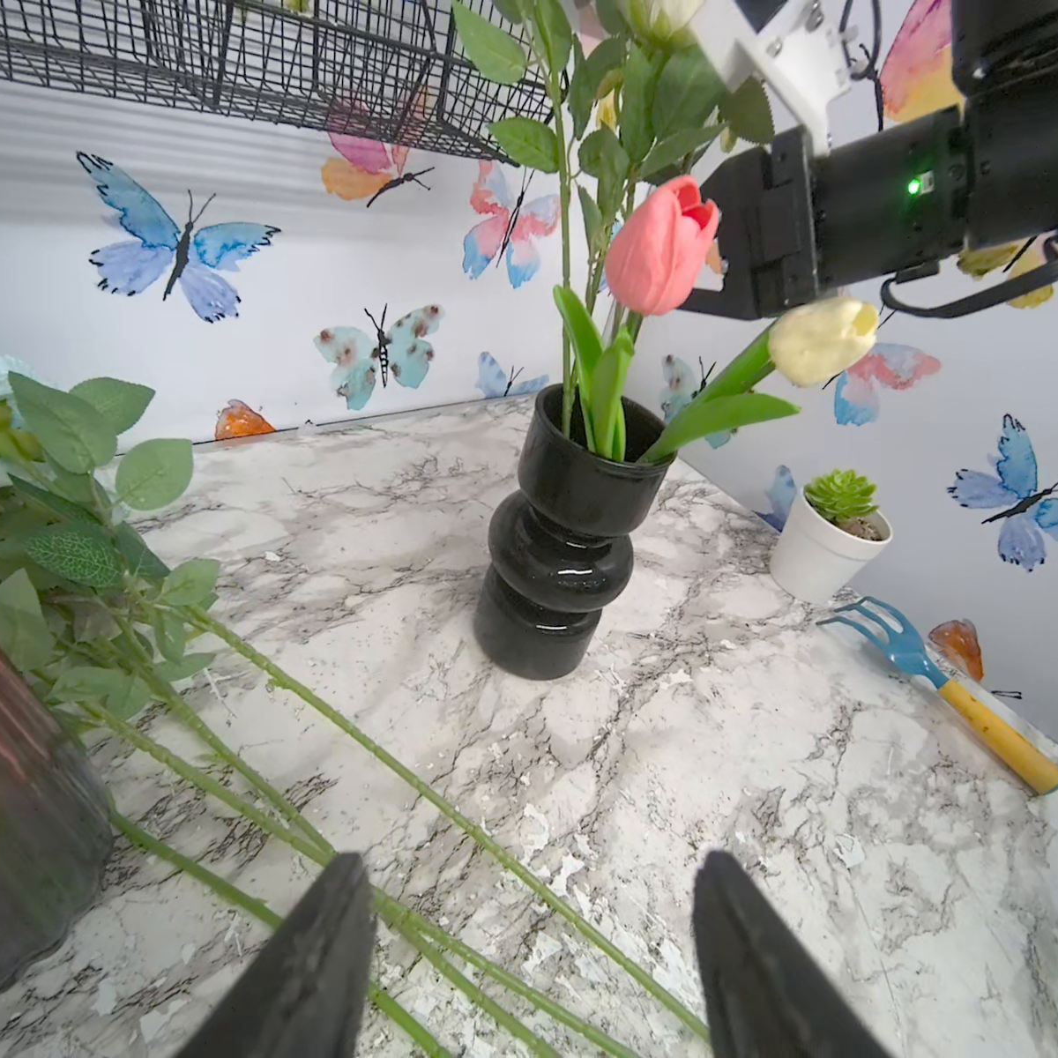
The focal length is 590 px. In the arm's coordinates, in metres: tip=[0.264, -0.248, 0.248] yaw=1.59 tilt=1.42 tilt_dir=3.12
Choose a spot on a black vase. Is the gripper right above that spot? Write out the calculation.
Black vase: pixel (562, 568)
Going straight down, the gripper lands: below the image
Offset right in the image ≈ 0.062 m
Offset up in the image ≈ 0.250 m
Image right, in the arm's axes = (cos(yaw), sin(yaw)) = (cos(1.59), sin(1.59)) = (-0.019, 1.000)
Image up, in the arm's axes = (-sin(yaw), cos(yaw)) = (-1.000, -0.019)
Move = offset right × image right + offset up × image up = 0.062 × (-0.019, 1.000) + 0.250 × (-1.000, -0.019) = (-0.251, 0.057) m
Target = tip + move = (0.264, -0.248) + (-0.251, 0.057) = (0.013, -0.191) m
Length of the move = √((-0.251)² + 0.057²) = 0.257 m
Lined up (within 0.02 m)? 0.257 ≥ 0.02, so no
